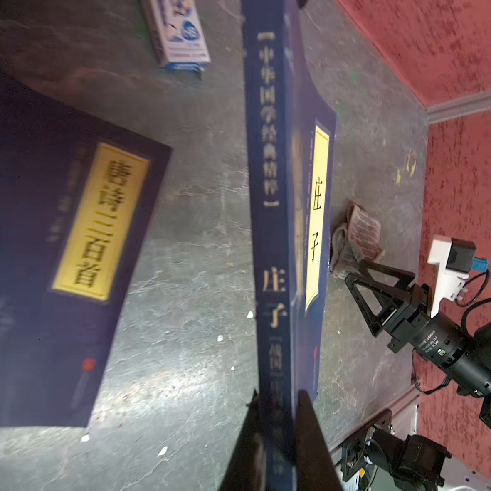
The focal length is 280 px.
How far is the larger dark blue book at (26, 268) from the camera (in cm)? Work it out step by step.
Actual size ≈ 19.1 cm
Endpoints: (26, 87), (26, 425)
Size in the image = 425 − 87 = 338 px
Depth = focal length × actual size / size in the image = 280 × 19.1 / 338 = 15.8 cm
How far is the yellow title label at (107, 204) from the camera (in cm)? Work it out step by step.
Actual size ≈ 9.2 cm
Endpoints: (79, 294), (124, 151)
Size in the image = √((124 − 79)² + (294 − 151)²) = 150 px
Depth = focal length × actual size / size in the image = 280 × 9.2 / 150 = 17.2 cm
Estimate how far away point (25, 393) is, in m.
0.17
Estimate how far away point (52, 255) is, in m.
0.17
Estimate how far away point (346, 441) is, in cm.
54.4
